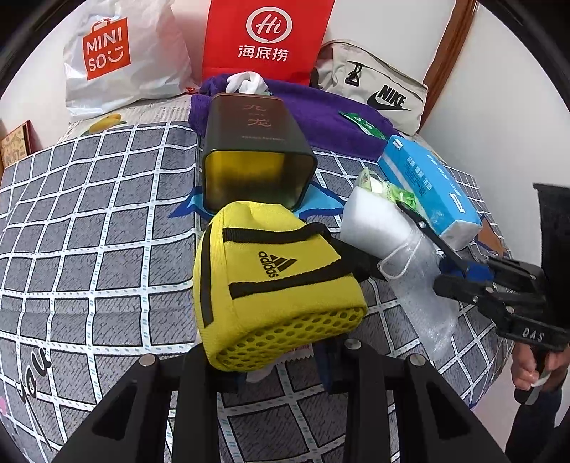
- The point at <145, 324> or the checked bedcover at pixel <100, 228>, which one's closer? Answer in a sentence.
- Depth-wise, of the checked bedcover at pixel <100, 228> and the point at <145, 324>, the nearer is the point at <145, 324>.
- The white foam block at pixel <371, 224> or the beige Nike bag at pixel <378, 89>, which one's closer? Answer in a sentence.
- Depth-wise, of the beige Nike bag at pixel <378, 89> and the white foam block at pixel <371, 224>, the nearer is the white foam block.
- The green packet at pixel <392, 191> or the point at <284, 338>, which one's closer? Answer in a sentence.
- Depth-wise, of the point at <284, 338> and the green packet at pixel <392, 191>, the nearer is the point at <284, 338>.
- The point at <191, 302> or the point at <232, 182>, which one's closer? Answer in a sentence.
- Depth-wise, of the point at <232, 182> and the point at <191, 302>, the nearer is the point at <191, 302>.
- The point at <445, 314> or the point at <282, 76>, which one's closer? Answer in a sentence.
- Depth-wise, of the point at <282, 76> and the point at <445, 314>, the nearer is the point at <445, 314>.
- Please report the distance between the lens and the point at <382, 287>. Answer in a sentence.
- From where the picture was taken, the point at <382, 287> is about 0.162 metres away.
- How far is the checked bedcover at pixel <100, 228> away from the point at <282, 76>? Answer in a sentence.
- The direct distance between the checked bedcover at pixel <100, 228> and the point at <282, 76> works out to 0.421 metres.
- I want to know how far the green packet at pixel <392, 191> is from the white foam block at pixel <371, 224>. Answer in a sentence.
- The distance from the green packet at pixel <392, 191> to the white foam block at pixel <371, 224> is 0.092 metres.
